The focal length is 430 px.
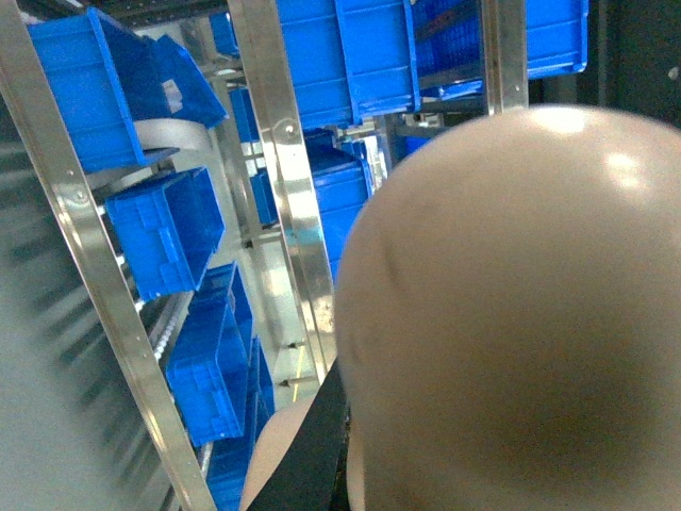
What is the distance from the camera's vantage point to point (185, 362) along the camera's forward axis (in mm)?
1342

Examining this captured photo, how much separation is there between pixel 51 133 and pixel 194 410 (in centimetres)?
88.8

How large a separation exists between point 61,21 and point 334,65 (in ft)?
1.949

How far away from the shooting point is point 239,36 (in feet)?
2.720

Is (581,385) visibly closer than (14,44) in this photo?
Yes

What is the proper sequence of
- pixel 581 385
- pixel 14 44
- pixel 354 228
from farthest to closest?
pixel 14 44 > pixel 354 228 > pixel 581 385

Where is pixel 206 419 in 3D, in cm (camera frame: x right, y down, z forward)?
(-47.2, 51.0, 138.7)

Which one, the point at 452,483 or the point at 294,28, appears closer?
the point at 452,483

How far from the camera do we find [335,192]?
44.07 inches

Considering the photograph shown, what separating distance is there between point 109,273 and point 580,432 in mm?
1270

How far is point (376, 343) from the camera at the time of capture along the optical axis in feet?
0.205

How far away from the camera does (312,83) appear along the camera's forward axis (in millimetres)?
1037

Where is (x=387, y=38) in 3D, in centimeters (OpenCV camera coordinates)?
(8.7, -54.1, 102.0)

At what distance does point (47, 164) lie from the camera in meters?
1.027

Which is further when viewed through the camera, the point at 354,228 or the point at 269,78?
the point at 269,78

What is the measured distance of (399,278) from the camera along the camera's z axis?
6.0 cm

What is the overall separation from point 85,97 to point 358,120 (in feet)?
2.150

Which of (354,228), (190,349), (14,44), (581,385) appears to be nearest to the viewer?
(581,385)

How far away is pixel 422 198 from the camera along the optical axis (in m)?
0.060

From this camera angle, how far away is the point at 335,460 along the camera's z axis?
0.069m

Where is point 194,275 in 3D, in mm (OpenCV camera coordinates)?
(-497, 35, 1347)

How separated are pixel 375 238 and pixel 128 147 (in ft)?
3.868
